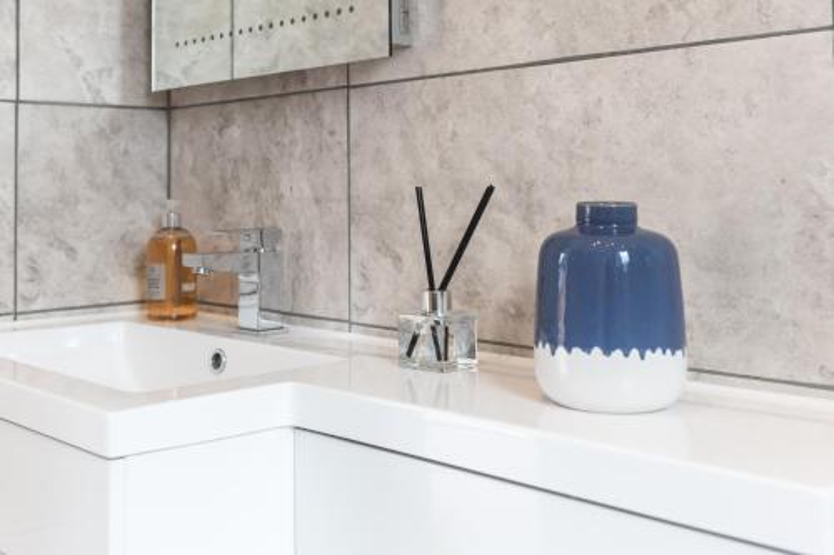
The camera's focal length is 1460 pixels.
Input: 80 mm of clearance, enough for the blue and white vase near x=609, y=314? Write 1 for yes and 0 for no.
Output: 0
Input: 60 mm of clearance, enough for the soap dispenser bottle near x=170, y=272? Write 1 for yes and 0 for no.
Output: 0
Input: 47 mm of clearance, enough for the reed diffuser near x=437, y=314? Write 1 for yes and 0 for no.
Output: 0
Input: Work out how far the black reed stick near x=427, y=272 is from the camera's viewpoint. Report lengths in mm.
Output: 1876 mm
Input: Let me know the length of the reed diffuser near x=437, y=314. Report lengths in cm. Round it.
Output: 24 cm
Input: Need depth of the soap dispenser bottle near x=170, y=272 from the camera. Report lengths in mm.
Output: 2336 mm
